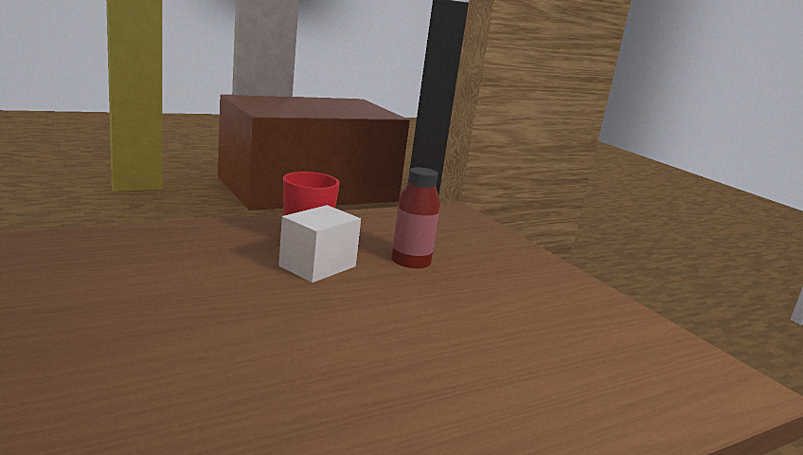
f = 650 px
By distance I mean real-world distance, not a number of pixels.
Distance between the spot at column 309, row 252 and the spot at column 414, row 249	12.2cm
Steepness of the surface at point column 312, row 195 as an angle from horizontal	87°
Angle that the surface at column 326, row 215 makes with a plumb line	90°
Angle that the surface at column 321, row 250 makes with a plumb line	0°
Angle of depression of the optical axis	20°
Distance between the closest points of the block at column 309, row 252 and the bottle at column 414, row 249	4.7cm
